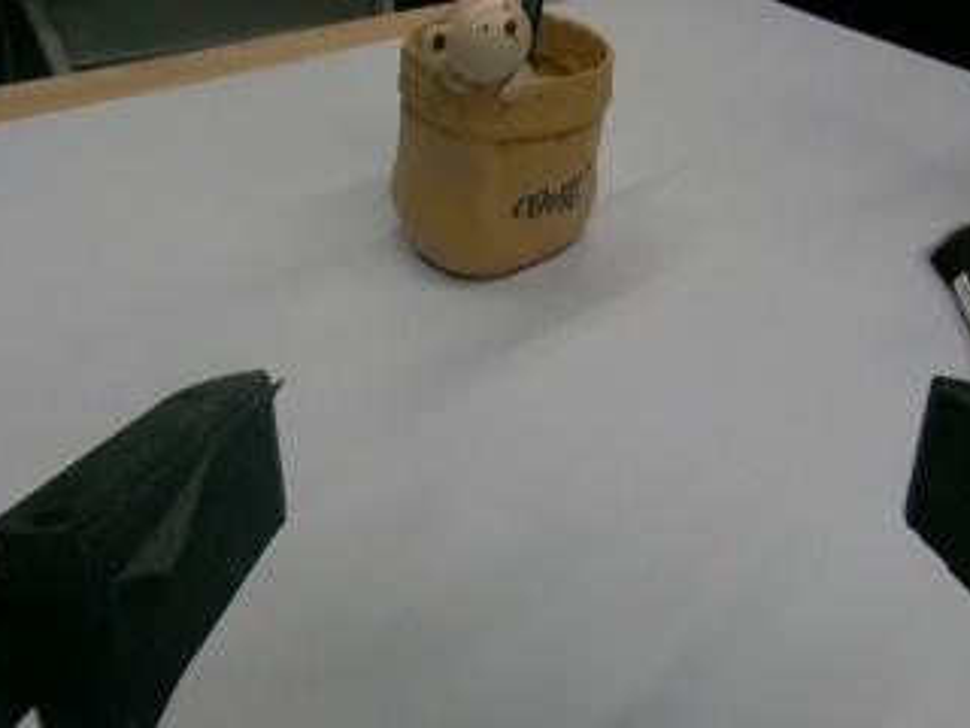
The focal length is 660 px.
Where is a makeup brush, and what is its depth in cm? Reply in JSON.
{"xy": [965, 250], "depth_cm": 28.0}
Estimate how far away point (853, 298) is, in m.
0.275
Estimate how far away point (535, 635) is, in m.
0.166
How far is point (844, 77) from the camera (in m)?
0.447
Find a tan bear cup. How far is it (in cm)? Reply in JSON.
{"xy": [501, 138], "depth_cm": 22.3}
